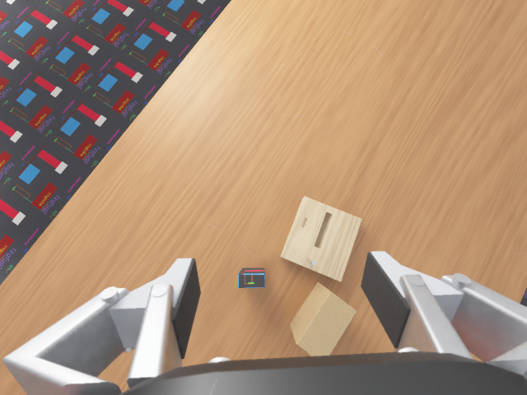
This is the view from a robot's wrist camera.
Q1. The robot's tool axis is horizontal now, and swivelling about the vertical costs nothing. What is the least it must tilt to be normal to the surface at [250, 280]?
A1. Approx. 90 degrees

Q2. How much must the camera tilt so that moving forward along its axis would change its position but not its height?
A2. Approx. 80 degrees

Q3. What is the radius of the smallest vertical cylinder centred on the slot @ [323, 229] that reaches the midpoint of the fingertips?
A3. Approx. 8.3cm

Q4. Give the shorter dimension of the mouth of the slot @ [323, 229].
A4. Approx. 0.9cm

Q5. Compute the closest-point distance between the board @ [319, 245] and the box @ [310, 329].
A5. Approx. 1.2cm

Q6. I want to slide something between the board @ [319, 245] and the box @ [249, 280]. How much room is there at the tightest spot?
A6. Approx. 2.7cm

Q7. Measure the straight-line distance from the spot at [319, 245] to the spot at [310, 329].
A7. Approx. 11.2cm

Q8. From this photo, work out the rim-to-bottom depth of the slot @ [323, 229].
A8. Approx. 1.0cm

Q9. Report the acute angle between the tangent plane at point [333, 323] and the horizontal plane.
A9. Approx. 0 degrees

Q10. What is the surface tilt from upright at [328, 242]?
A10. Approx. 90 degrees

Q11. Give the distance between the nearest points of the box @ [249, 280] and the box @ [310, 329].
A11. Approx. 6.3cm

